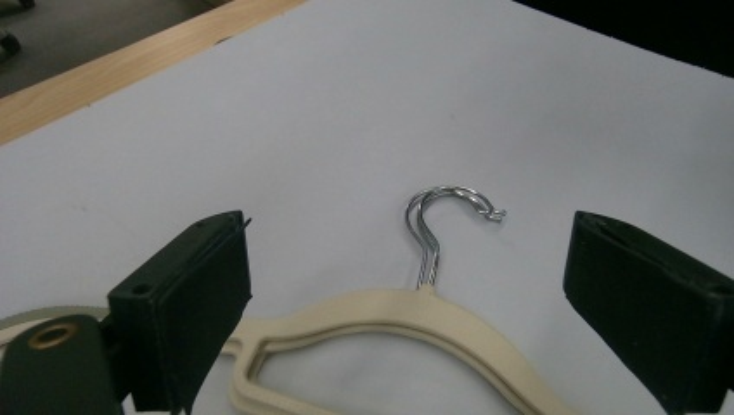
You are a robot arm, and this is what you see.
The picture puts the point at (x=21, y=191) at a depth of 0.24 m.
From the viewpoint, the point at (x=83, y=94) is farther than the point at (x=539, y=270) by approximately 0.11 m.
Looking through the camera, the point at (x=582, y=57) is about 0.35 m away.
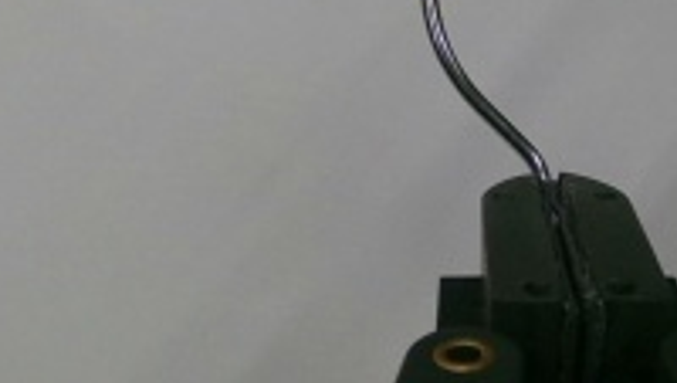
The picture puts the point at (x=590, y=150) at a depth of 0.20 m.
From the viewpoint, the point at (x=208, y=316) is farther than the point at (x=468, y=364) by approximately 0.14 m.
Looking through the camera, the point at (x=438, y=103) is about 0.23 m away.
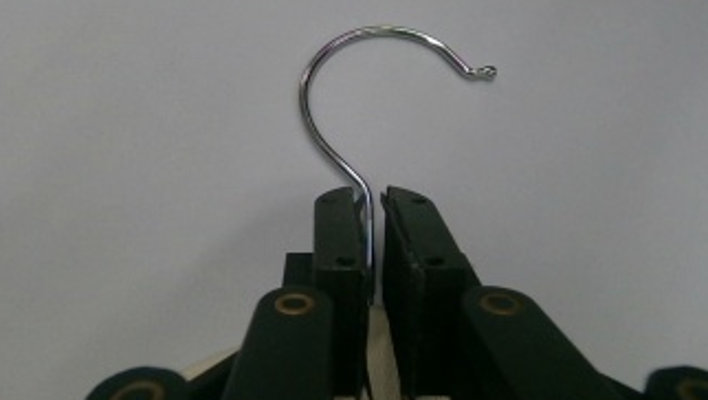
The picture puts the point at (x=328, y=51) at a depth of 0.13 m.
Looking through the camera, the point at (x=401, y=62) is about 0.13 m away.
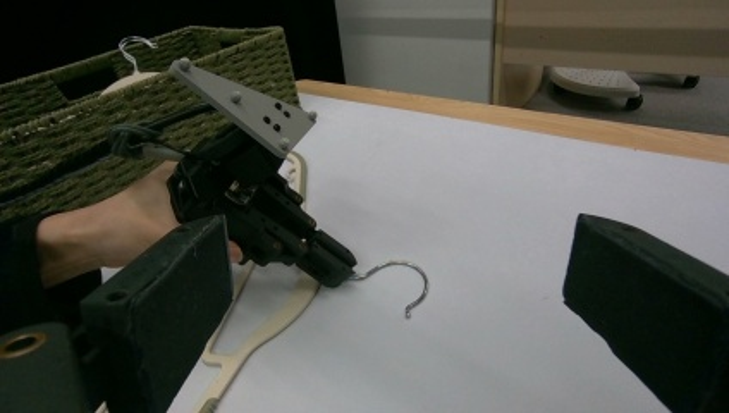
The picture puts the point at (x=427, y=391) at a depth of 0.21 m.
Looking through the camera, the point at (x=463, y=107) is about 0.54 m away.
